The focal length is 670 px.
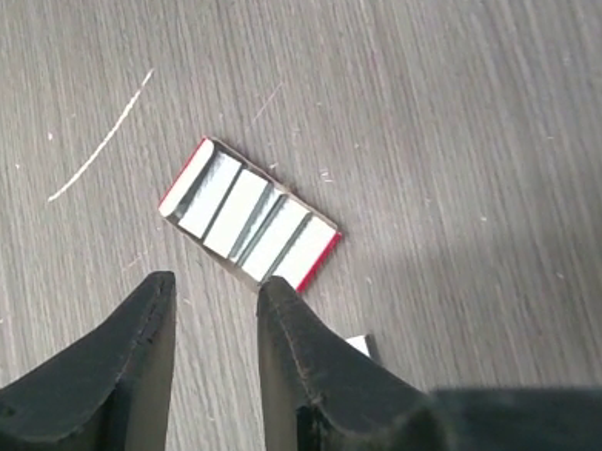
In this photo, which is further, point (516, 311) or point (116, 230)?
point (116, 230)

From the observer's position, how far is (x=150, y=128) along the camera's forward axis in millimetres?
295

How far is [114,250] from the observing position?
0.976 feet

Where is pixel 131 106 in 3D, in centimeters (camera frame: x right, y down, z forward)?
(-7.8, -5.4, 29.8)

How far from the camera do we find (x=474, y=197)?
10.24 inches

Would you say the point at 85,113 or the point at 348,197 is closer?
the point at 348,197

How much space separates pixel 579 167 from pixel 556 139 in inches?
0.50

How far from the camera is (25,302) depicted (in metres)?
0.31

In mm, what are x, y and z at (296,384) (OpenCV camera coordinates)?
(-1, 20, 86)

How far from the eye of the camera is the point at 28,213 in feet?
1.02

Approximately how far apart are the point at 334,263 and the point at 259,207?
3.8 cm

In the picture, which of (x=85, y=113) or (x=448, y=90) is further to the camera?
(x=85, y=113)

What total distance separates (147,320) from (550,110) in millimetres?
195

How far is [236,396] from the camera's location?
0.920 ft

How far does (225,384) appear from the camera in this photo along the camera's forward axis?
0.925ft

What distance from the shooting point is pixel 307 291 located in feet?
0.90

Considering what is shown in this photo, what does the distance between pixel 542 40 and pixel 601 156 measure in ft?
0.16

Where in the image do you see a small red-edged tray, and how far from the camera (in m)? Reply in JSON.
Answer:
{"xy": [254, 217], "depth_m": 0.274}
